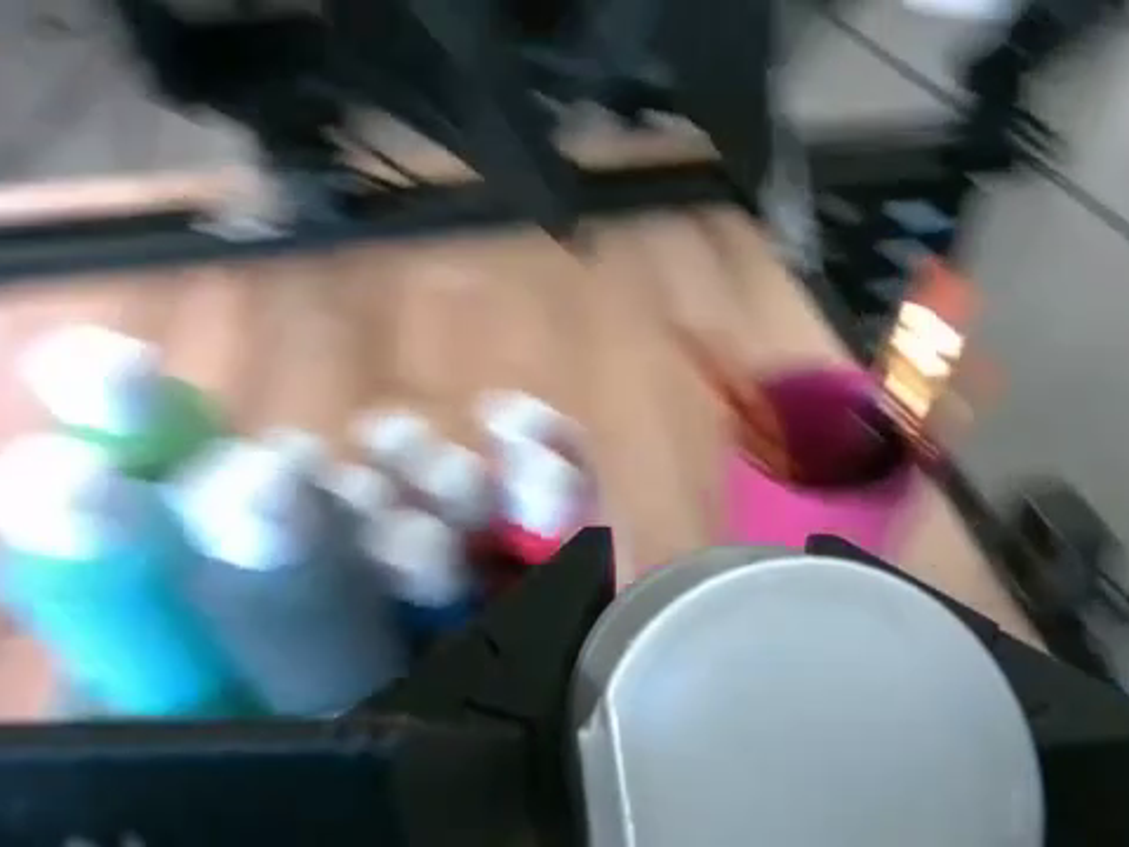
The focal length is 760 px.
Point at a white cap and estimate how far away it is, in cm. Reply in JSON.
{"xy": [88, 368], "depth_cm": 23.6}
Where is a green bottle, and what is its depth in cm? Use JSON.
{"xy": [121, 403], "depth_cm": 24.3}
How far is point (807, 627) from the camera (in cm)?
6.6
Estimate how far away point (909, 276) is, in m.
0.757
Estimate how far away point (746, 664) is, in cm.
6.4
